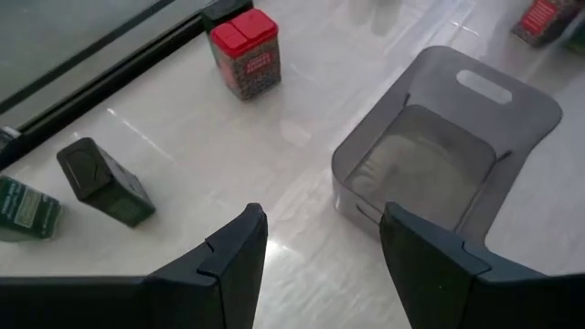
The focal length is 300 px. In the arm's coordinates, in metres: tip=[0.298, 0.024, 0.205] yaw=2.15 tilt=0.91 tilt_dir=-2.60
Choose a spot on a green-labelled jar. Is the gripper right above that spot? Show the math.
Green-labelled jar: pixel (22, 209)
Spot straight below the gripper: (295, 299)
Gap right in the image ≈ -0.246 m
Gap up in the image ≈ 0.064 m
Image right, in the arm's axes = (cos(yaw), sin(yaw)) = (cos(2.15), sin(2.15)) = (-0.547, 0.837)
Image up, in the arm's axes = (-sin(yaw), cos(yaw)) = (-0.837, -0.547)
Move = gap right × image right + gap up × image up = -0.246 × (-0.547, 0.837) + 0.064 × (-0.837, -0.547) = (0.081, -0.241) m
New position = tip + move = (0.298, 0.024) + (0.081, -0.241) = (0.379, -0.217) m
Distance to move = √(0.081² + (-0.241)²) = 0.254 m
Lined up (within 0.02 m)? 0.254 ≥ 0.02, so no
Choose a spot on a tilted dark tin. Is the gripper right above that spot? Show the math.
Tilted dark tin: pixel (104, 183)
Spot straight below the gripper: (295, 299)
Gap right in the image ≈ -0.157 m
Gap up in the image ≈ 0.072 m
Image right, in the arm's axes = (cos(yaw), sin(yaw)) = (cos(2.15), sin(2.15)) = (-0.547, 0.837)
Image up, in the arm's axes = (-sin(yaw), cos(yaw)) = (-0.837, -0.547)
Move = gap right × image right + gap up × image up = -0.157 × (-0.547, 0.837) + 0.072 × (-0.837, -0.547) = (0.026, -0.171) m
New position = tip + move = (0.298, 0.024) + (0.026, -0.171) = (0.324, -0.147) m
Distance to move = √(0.026² + (-0.171)²) = 0.173 m
Lined up (within 0.02 m)? 0.173 ≥ 0.02, so no
